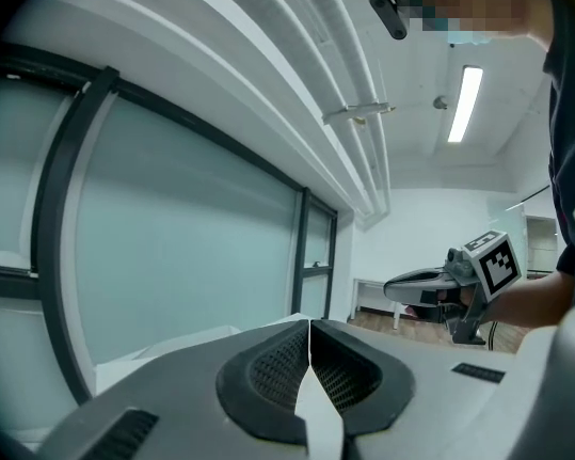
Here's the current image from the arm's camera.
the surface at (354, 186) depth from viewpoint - 199.0 centimetres.
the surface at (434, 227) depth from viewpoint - 224.6 centimetres.
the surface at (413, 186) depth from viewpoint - 259.9 centimetres.
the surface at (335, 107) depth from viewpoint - 85.1 centimetres.
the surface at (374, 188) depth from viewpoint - 193.7 centimetres.
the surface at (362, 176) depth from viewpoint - 165.5 centimetres.
